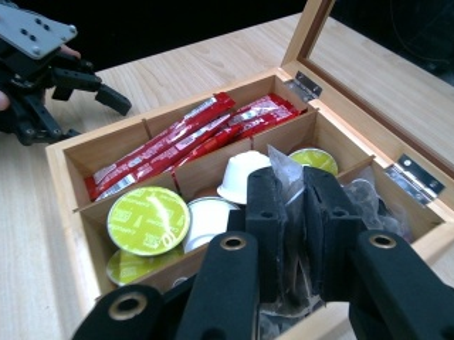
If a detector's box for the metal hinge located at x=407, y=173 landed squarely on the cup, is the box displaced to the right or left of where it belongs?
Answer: left
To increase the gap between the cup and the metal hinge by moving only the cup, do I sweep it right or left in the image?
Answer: left
